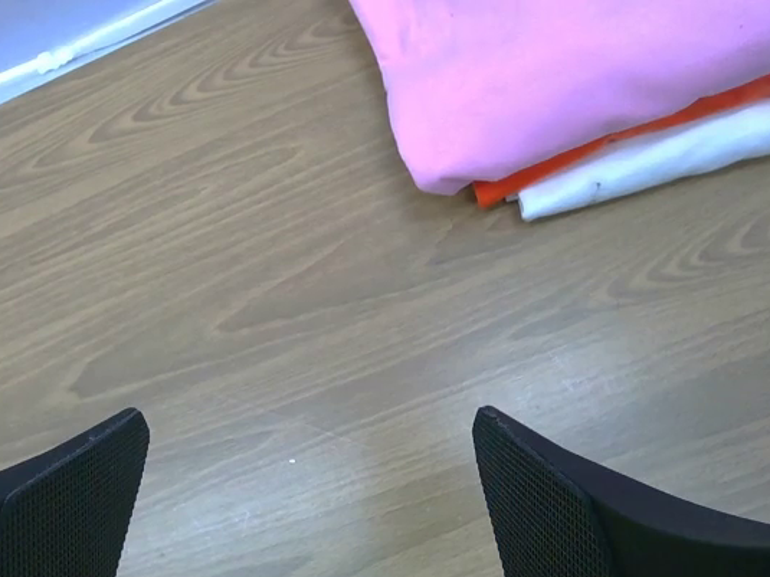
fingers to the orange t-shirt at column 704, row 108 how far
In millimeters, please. About 266 millimeters
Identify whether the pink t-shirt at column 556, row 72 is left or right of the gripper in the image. Right
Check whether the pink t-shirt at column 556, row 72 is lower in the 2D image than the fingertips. No
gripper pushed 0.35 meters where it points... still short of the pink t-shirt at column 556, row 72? No
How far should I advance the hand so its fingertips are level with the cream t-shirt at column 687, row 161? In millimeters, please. About 179 millimeters
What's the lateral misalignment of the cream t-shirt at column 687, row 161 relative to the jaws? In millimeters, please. 193 millimeters to the right
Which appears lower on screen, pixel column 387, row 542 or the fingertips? Pixel column 387, row 542
